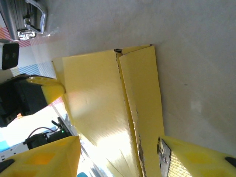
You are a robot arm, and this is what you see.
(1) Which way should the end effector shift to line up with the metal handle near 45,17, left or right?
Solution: left
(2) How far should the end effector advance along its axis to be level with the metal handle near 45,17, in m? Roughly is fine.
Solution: 0.25
